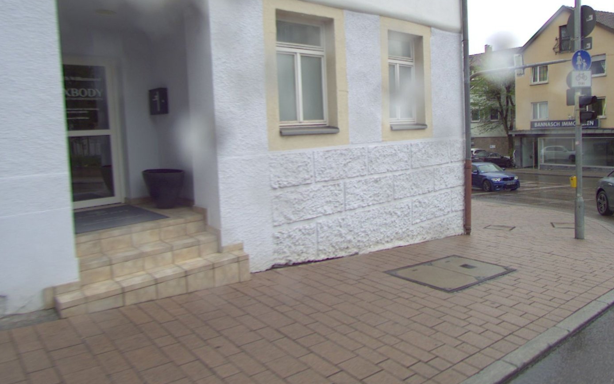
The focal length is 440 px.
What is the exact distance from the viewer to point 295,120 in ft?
19.1

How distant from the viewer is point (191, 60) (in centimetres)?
511

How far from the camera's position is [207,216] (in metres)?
5.21

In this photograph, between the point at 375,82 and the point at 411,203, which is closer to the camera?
the point at 375,82

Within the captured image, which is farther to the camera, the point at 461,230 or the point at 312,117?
the point at 461,230

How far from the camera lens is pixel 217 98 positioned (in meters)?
4.80

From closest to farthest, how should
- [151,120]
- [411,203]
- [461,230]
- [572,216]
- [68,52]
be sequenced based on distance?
[68,52] < [151,120] < [411,203] < [461,230] < [572,216]

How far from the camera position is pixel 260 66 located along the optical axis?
5136 mm

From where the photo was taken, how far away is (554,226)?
10.0 m

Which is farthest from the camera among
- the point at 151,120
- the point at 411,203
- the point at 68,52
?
the point at 411,203

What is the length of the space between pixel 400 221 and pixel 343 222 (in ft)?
4.27

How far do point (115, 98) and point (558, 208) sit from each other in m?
13.9

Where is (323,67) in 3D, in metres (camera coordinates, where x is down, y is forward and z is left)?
(-1.67, 6.01, -0.22)

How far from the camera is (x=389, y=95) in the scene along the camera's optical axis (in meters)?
6.64

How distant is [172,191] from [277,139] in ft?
4.79

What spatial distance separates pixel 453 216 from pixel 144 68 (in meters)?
5.74

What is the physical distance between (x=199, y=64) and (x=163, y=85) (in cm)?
140

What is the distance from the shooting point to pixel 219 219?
5017mm

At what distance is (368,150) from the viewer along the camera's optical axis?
21.2ft

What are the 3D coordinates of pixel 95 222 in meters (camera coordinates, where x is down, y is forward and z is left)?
(0.32, 4.97, 2.35)

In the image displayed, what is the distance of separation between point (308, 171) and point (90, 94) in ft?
10.4

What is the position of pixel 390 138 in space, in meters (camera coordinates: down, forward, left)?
(-0.79, 6.75, -1.29)

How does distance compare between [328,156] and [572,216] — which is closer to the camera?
[328,156]
